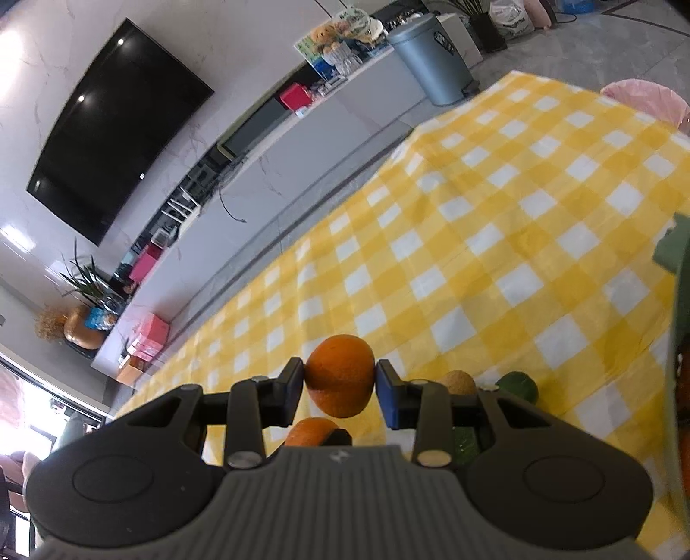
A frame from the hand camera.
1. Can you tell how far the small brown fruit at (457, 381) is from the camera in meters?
0.19 m
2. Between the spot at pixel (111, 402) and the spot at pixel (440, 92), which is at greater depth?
The spot at pixel (111, 402)
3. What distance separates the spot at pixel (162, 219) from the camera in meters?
1.70 m
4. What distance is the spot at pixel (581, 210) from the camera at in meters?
0.20 m
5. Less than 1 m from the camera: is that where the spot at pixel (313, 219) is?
No
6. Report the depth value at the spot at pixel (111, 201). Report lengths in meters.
1.47 m
